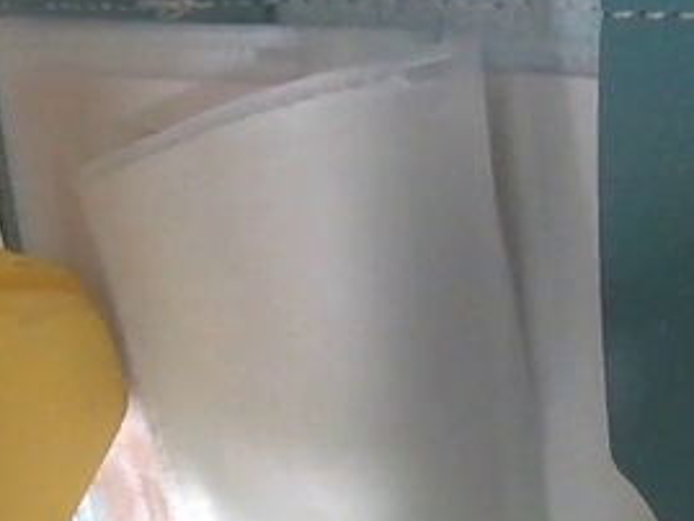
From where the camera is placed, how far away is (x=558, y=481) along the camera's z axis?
0.096 metres

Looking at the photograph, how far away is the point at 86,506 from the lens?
0.529 ft

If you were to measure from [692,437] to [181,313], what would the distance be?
0.060m

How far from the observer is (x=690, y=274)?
81mm

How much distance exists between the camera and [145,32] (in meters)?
0.128

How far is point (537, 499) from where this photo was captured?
0.097m

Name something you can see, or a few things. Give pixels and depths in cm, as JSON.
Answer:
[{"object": "lifted sleeve", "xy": [331, 413], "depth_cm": 10.5}]

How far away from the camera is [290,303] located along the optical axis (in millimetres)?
105

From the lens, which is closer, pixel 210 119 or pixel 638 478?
pixel 638 478

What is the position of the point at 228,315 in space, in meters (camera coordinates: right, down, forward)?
(-0.012, 0.006, 0.113)

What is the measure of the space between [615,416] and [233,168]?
45mm

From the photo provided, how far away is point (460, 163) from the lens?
0.093m

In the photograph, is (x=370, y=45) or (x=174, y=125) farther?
(x=174, y=125)

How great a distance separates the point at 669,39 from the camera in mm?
80

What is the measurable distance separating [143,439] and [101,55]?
48 millimetres

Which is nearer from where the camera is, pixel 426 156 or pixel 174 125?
pixel 426 156

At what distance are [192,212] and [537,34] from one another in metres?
0.043

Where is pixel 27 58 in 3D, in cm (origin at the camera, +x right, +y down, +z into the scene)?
(-4.2, -2.7, 15.0)
